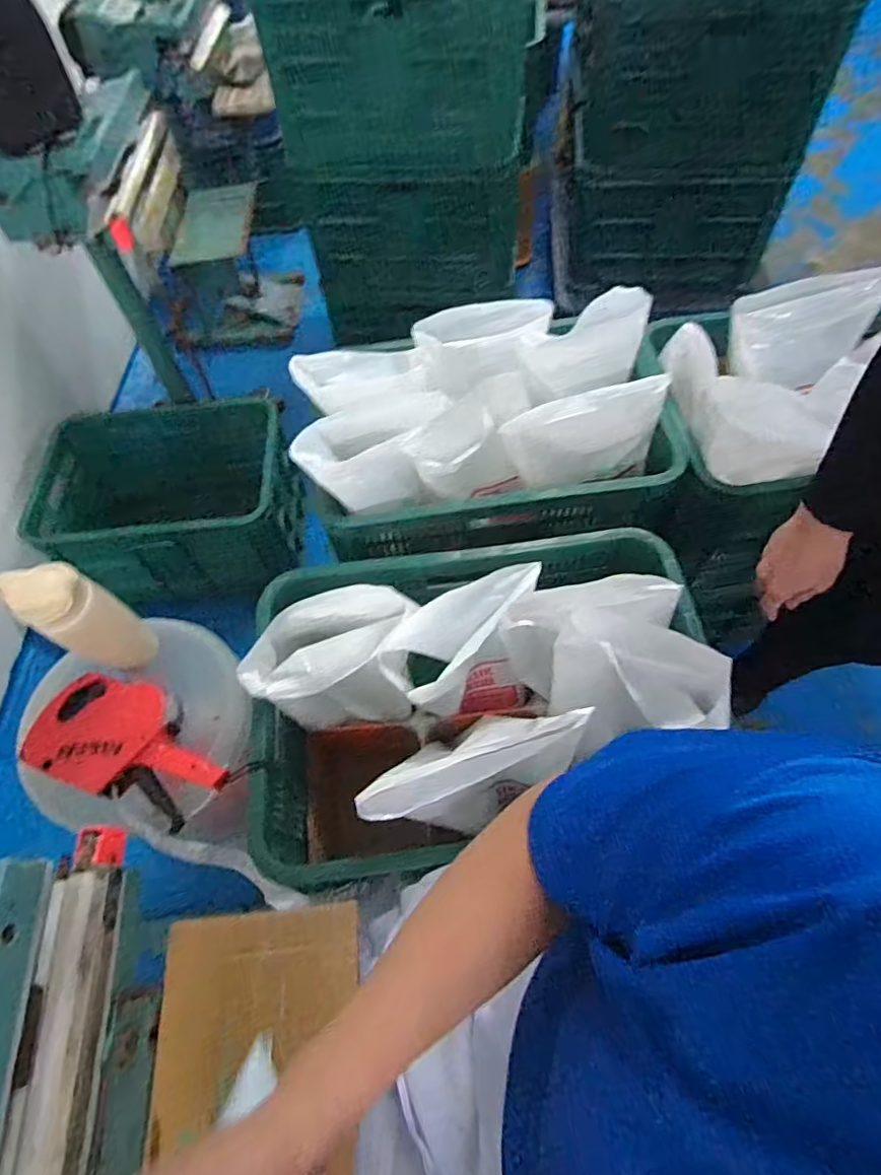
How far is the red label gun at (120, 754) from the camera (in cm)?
65.2
